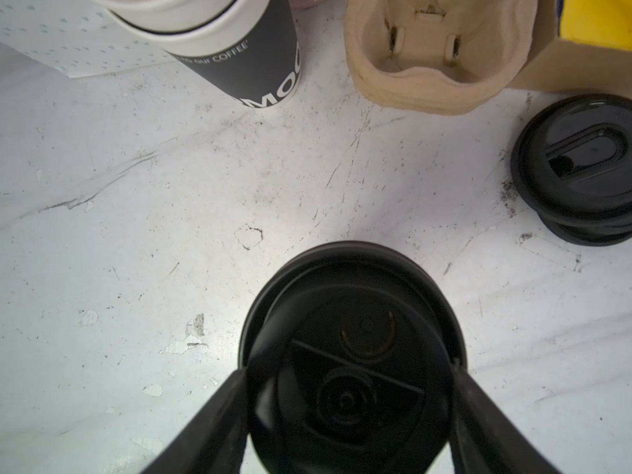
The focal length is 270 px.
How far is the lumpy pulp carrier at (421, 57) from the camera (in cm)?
15.2
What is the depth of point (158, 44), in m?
0.122
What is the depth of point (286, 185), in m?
0.224
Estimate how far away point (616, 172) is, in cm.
17.0
